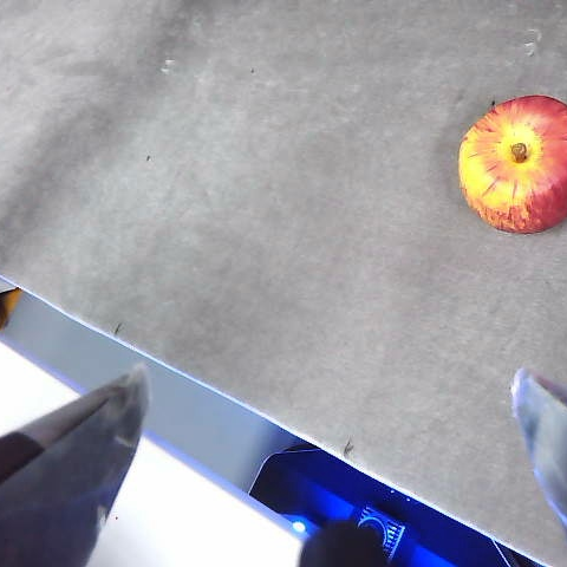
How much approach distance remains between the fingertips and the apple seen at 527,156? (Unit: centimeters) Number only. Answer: 16.9
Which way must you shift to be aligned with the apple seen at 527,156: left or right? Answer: right
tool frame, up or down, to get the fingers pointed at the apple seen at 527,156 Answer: up
